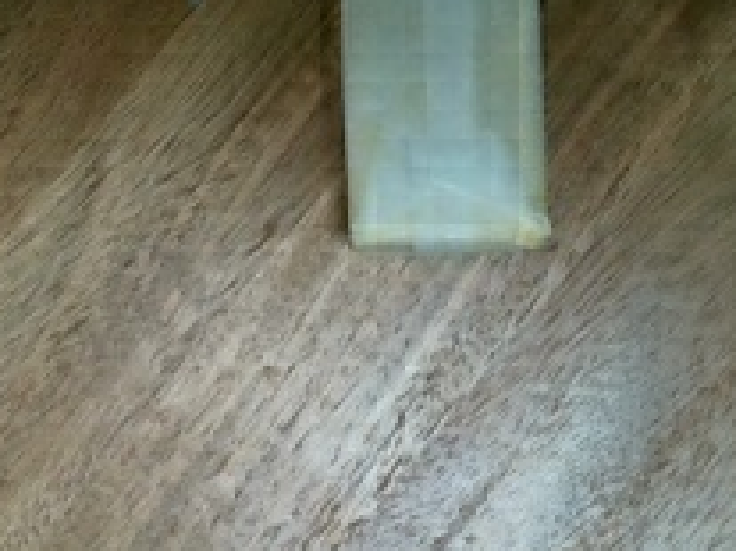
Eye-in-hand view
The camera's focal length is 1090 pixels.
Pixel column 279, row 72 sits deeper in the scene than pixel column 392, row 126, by 2.9 centimeters.
